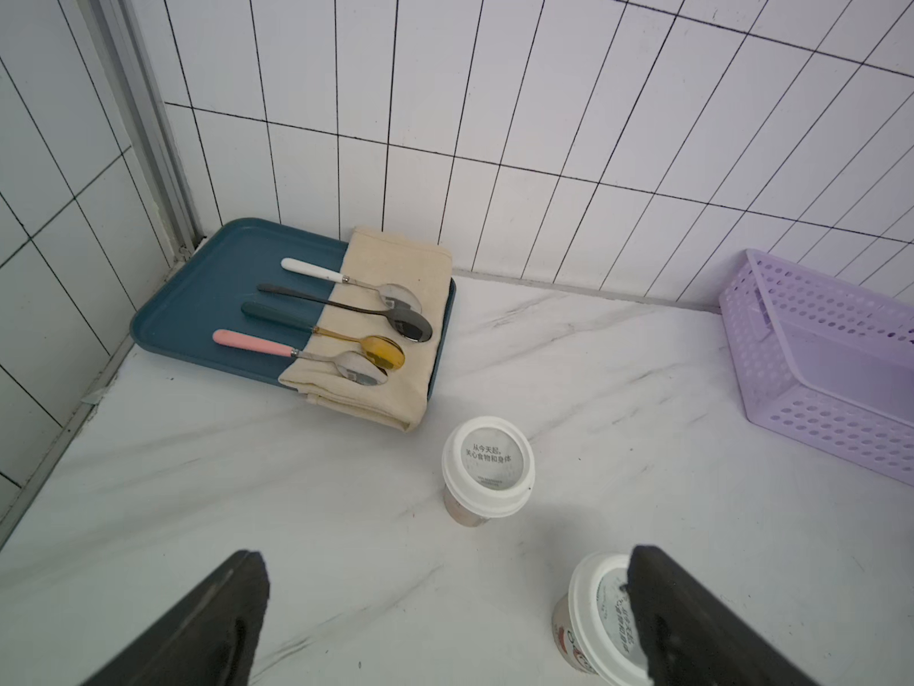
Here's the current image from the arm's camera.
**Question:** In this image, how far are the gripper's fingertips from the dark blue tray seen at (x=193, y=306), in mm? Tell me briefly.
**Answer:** Roughly 426 mm.

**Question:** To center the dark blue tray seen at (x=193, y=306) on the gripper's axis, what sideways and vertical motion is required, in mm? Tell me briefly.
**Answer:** Shift 261 mm left and 67 mm down.

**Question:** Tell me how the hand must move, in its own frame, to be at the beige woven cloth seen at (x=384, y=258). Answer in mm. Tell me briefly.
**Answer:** Move 61 mm left, 41 mm down and 417 mm forward.

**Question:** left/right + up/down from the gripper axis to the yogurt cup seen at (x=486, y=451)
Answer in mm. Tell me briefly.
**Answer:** Shift 42 mm right and 116 mm down.

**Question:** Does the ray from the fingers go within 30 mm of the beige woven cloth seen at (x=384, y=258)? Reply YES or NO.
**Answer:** NO

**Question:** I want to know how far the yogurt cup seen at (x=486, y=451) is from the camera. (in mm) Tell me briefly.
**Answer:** The yogurt cup seen at (x=486, y=451) sits about 299 mm away.

